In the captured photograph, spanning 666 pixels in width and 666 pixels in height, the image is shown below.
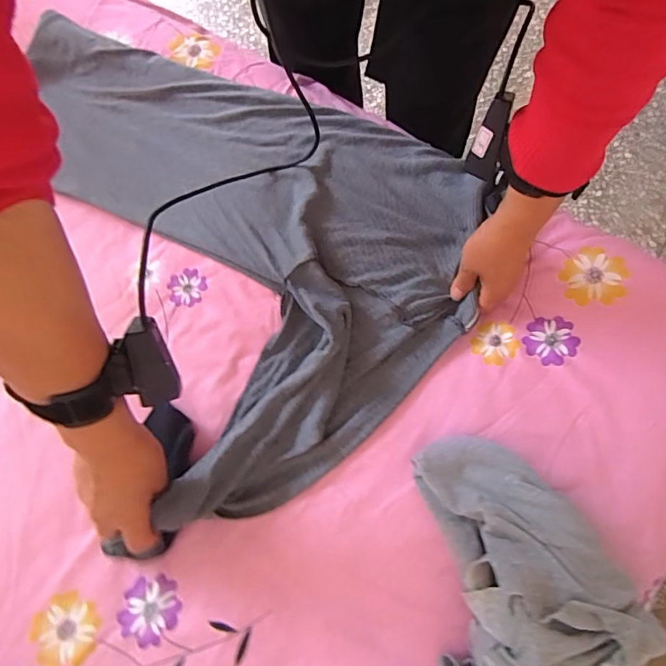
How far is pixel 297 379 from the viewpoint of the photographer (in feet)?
1.643

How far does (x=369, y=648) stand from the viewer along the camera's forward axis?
43.9 cm

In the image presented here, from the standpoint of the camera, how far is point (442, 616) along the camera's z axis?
42.7 centimetres

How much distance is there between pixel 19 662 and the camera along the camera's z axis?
49.5 centimetres

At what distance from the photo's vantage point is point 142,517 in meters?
0.444

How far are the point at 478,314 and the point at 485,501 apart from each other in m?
0.195

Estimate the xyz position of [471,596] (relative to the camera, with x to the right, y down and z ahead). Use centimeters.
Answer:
(12.3, 23.1, 39.2)

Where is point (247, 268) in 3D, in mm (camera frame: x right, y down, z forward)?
(-93, -74, 552)

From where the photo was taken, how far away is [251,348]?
545 millimetres

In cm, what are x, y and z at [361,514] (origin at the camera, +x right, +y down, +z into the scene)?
(3.3, 18.9, 48.0)

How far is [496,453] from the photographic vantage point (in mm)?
435

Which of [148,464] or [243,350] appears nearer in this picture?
[148,464]

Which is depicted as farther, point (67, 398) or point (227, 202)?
point (227, 202)

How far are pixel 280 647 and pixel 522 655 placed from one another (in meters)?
0.233

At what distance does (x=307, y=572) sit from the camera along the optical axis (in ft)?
1.558

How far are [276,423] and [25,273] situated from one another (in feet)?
0.906

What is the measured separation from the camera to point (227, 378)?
1.786ft

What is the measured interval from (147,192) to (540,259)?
0.482 m

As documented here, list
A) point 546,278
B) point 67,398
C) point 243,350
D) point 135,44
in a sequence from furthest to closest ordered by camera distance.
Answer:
1. point 135,44
2. point 243,350
3. point 546,278
4. point 67,398

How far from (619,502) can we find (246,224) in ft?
1.644

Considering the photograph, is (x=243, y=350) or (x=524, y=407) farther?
(x=243, y=350)

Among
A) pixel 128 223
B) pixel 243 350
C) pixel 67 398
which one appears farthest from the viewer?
pixel 128 223

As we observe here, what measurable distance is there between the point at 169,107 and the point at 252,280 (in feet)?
0.852
